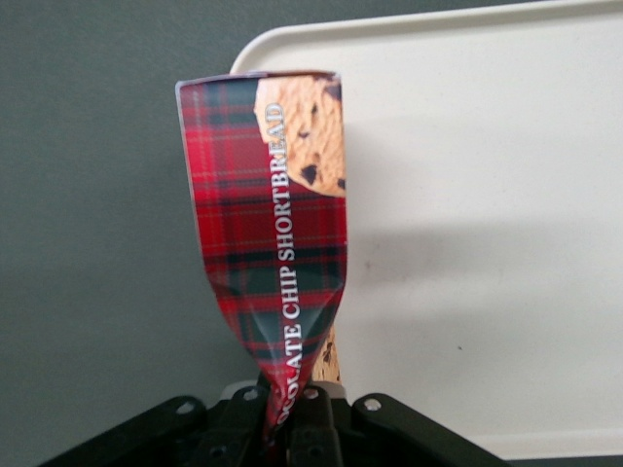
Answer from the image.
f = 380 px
* **the spot at (32, 289) distance from lens:** 0.24 meters
* **Distance (the tray @ (486, 244), the spot at (404, 56)):** 0.12 meters
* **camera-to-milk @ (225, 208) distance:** no milk in view
* **the red cookie box camera range:** 0.10 meters
